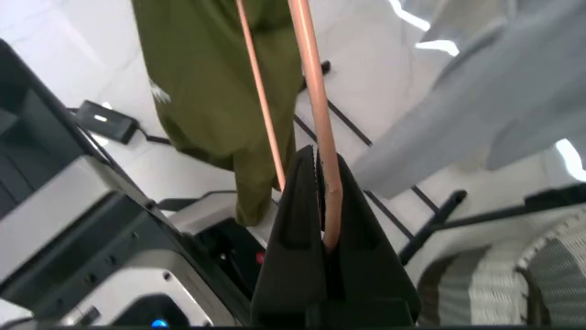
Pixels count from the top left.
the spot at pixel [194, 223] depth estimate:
75.8 cm
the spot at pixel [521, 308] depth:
54.7 cm
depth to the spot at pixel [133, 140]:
105.0 cm
